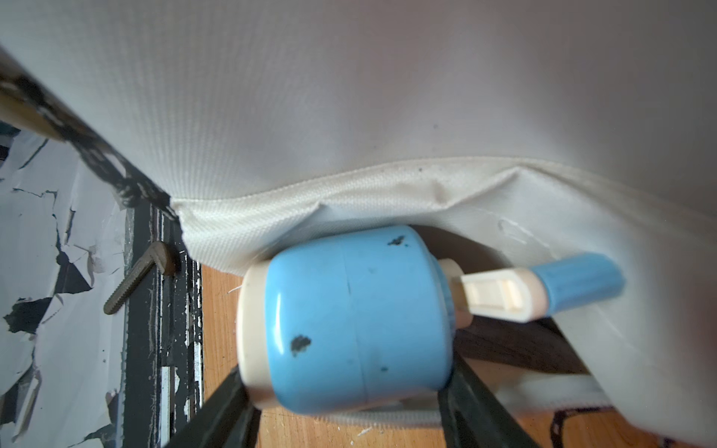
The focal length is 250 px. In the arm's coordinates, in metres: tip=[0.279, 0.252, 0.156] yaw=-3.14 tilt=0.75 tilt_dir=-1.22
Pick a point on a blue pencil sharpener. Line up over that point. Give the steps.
Blue pencil sharpener: pixel (349, 322)
Where the gripper would land: (352, 362)
Offset right in the image ~ 0.007 m
Offset up in the image ~ 0.017 m
Image right, in the arm's axes = (cos(yaw), sin(yaw)) = (cos(-3.14), sin(-3.14)) = (-1.000, -0.002)
Image up, in the arm's axes = (-sin(yaw), cos(yaw)) = (0.002, -1.000)
Move = offset right * image right + offset up * image up = 0.007 * (-1.000, -0.002) + 0.017 * (0.002, -1.000) = (-0.007, -0.017) m
New position = tip + move = (0.279, 0.252) + (-0.007, -0.017) = (0.272, 0.235) m
Length of the move = sqrt((-0.007)**2 + (-0.017)**2) = 0.018 m
Already lined up (within 0.02 m)? 0.018 < 0.02, so yes
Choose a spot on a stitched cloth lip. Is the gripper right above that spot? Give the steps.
Stitched cloth lip: pixel (349, 186)
Where the gripper would land: (352, 362)
Offset right in the image ~ 0.009 m
Offset up in the image ~ 0.054 m
Image right, in the arm's axes = (cos(yaw), sin(yaw)) = (cos(-3.14), sin(-3.14)) = (-1.000, -0.002)
Image up, in the arm's axes = (-sin(yaw), cos(yaw)) = (0.002, -1.000)
Move = offset right * image right + offset up * image up = 0.009 * (-1.000, -0.002) + 0.054 * (0.002, -1.000) = (-0.009, -0.054) m
New position = tip + move = (0.279, 0.252) + (-0.009, -0.054) = (0.270, 0.198) m
Length of the move = sqrt((-0.009)**2 + (-0.054)**2) = 0.055 m
Lined up (within 0.02 m)? 0.055 >= 0.02, so no
